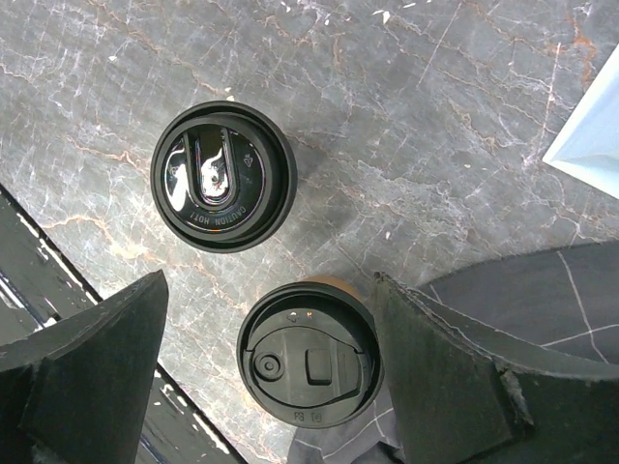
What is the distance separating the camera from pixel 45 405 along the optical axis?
0.07 meters

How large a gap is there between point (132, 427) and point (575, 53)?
1.117 feet

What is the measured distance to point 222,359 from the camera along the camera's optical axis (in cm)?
35.6

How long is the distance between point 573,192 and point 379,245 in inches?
5.37

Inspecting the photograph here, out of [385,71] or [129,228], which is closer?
[385,71]

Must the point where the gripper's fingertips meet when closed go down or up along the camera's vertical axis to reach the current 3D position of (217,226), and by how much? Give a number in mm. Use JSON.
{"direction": "up", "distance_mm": 20}

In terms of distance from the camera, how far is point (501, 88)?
0.997ft

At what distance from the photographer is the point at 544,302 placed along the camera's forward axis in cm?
30.6

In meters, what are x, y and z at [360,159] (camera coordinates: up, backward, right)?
(0.055, -0.322, 0.037)

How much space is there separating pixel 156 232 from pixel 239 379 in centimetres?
14.6

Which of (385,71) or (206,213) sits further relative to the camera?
(385,71)

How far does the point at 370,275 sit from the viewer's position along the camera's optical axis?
1.088 ft

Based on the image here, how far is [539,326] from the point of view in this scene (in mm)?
311

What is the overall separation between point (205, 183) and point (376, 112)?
0.15m

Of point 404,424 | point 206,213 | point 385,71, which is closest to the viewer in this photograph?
point 404,424

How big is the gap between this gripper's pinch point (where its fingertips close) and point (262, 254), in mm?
193

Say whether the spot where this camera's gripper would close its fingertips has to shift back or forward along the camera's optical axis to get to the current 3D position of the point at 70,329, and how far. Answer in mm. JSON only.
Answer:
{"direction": "back", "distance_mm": 61}

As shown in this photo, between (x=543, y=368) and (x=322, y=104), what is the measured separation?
0.916 feet

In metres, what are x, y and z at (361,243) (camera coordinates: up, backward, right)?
(-0.009, -0.330, 0.039)

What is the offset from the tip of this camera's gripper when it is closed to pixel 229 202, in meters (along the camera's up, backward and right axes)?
(0.034, -0.082, -0.030)

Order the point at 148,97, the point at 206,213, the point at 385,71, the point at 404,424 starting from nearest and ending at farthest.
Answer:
the point at 404,424 → the point at 206,213 → the point at 385,71 → the point at 148,97

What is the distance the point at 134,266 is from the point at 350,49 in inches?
9.91

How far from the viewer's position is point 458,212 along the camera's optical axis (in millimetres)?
318

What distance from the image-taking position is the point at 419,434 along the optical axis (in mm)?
103

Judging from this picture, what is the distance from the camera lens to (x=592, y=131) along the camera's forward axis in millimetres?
294

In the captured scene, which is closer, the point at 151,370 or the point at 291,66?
the point at 151,370

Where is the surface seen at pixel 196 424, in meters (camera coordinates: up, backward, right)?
(-0.174, -0.367, -0.102)
